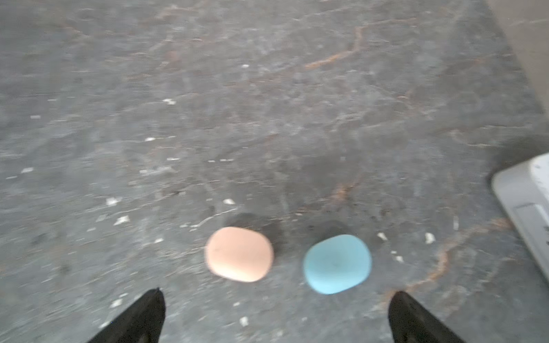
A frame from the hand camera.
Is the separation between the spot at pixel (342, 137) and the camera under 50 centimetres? yes
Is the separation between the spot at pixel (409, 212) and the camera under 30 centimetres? yes
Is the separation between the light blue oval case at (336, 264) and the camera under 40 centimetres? yes
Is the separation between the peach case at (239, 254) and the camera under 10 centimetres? no
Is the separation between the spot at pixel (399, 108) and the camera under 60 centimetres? yes
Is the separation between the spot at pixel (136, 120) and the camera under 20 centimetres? no
